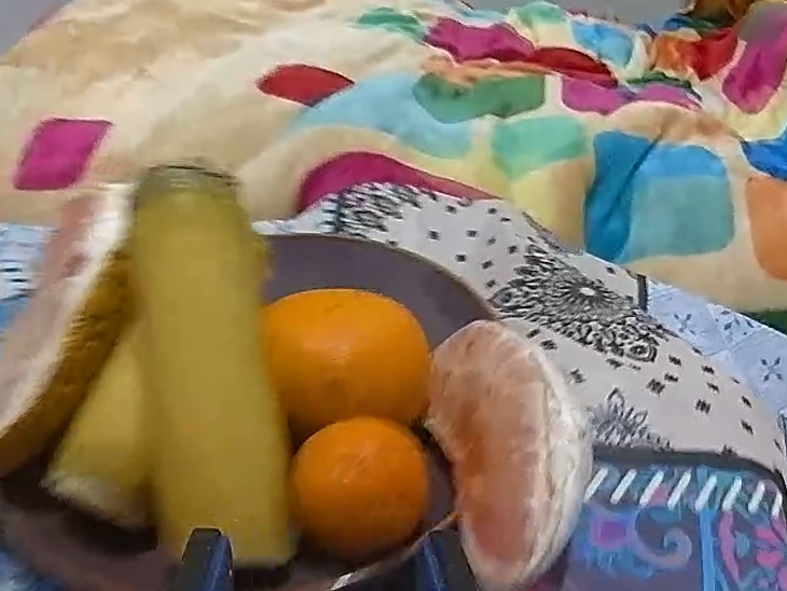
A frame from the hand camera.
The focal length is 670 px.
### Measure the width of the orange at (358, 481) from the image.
Roughly 3.5 cm

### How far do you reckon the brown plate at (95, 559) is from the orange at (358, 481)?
Roughly 8.5 cm

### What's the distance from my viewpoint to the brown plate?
Roughly 18.9 cm

